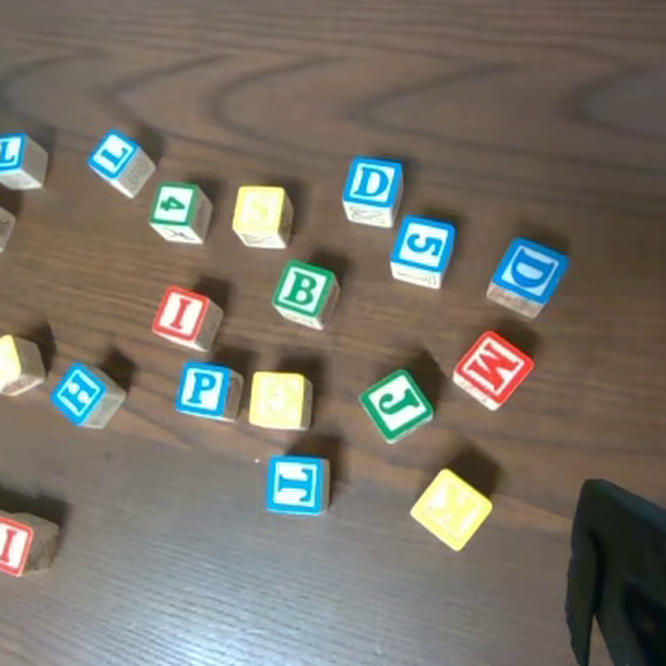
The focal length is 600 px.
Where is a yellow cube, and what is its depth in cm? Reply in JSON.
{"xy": [452, 509], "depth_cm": 30.6}
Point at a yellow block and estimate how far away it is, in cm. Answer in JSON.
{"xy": [259, 200], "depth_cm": 37.9}
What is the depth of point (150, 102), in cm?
45.8
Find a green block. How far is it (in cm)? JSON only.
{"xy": [394, 404], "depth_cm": 32.6}
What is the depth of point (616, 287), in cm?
33.7
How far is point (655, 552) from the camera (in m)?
0.074
